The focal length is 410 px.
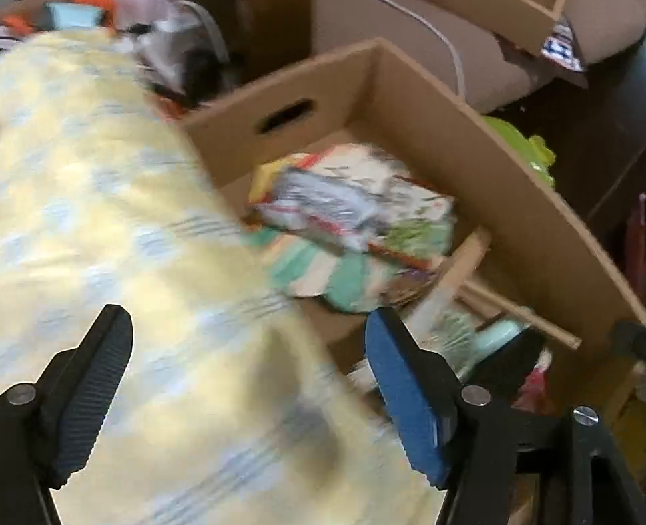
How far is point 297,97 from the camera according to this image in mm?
369

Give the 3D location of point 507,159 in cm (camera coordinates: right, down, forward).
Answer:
(16.1, -8.1, 32.1)

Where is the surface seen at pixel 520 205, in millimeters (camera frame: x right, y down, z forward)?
(177, -44, 334)

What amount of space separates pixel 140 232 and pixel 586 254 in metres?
0.325

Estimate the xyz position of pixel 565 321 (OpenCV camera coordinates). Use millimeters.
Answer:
(235, 63, 345)

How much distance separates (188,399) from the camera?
143mm

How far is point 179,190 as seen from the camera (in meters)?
0.189

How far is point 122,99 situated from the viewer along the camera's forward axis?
21.0cm

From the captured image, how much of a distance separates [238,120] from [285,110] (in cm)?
5.9

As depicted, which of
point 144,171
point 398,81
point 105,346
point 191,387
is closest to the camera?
point 105,346

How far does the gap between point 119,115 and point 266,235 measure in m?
0.196

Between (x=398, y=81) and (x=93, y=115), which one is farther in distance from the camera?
(x=398, y=81)

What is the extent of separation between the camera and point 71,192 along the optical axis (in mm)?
175

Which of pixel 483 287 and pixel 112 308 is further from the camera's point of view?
pixel 483 287

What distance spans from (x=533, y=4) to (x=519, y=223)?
388 mm

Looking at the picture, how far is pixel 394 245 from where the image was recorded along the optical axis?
0.365 m

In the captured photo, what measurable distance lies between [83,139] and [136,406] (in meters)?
0.144

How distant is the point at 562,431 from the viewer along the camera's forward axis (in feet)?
0.243

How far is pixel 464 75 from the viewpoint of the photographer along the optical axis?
53.0 centimetres

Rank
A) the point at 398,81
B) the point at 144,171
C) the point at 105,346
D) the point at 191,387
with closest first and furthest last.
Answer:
the point at 105,346 < the point at 191,387 < the point at 144,171 < the point at 398,81

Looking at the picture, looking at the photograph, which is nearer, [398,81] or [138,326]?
[138,326]

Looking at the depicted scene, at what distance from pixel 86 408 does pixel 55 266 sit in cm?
11.3

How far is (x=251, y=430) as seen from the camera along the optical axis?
0.141 m
